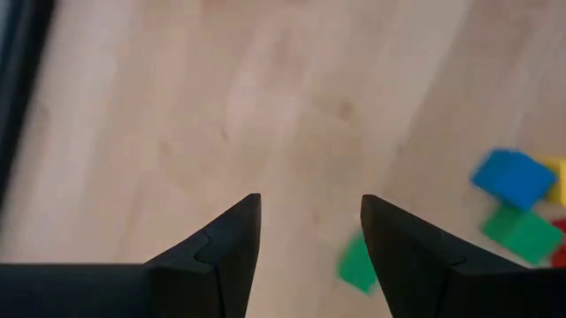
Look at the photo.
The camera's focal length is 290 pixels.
**Question:** What's the along-axis gap between the gripper tips and the blue cube at [511, 177] in centimeters? Use a full sentence.
**Answer:** Counting only the direction the gripper points, the blue cube at [511, 177] is ahead of the jaw tips by 7.8 cm.

**Question:** How far ahead of your fingertips is the green cube at [516, 228], counting only the way the gripper faces in centimeters? Use a full sentence.
**Answer:** The approach depth from the fingertips to the green cube at [516, 228] is about 6.8 cm.

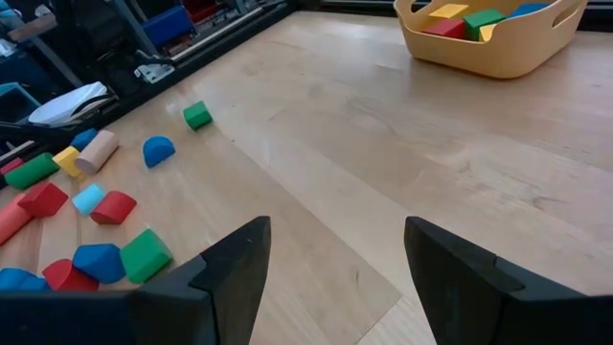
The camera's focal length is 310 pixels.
**Question:** What's the along-axis gap between the gripper tips and the small green cube at [196, 114] in centimeters? Use a full sentence.
**Answer:** Counting only the direction the gripper points, the small green cube at [196, 114] is ahead of the jaw tips by 30.6 cm.

**Question:** How far ahead of your fingertips is the red block at [45, 197], counting only the way the gripper faces in centimeters? Use a full sentence.
**Answer:** The approach depth from the fingertips to the red block at [45, 197] is about 24.3 cm.

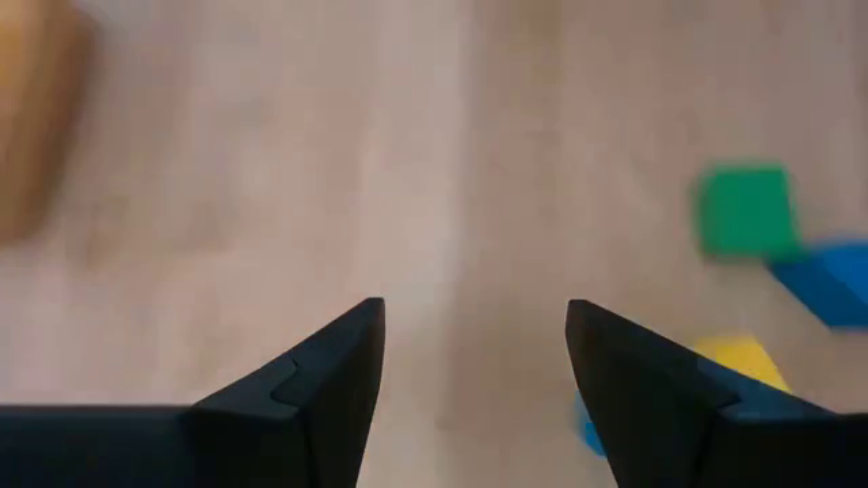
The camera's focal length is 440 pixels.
**Question:** What's the along-axis gap between the gripper tips and the blue cube at [823, 277] in centimeters? Use a full sentence.
**Answer:** Counting only the direction the gripper points, the blue cube at [823, 277] is ahead of the jaw tips by 5.8 cm.

**Question:** How far ahead of your fingertips is the green cube at [746, 218], counting only the way the gripper faces in centimeters? Use a full sentence.
**Answer:** The approach depth from the fingertips to the green cube at [746, 218] is about 6.9 cm.

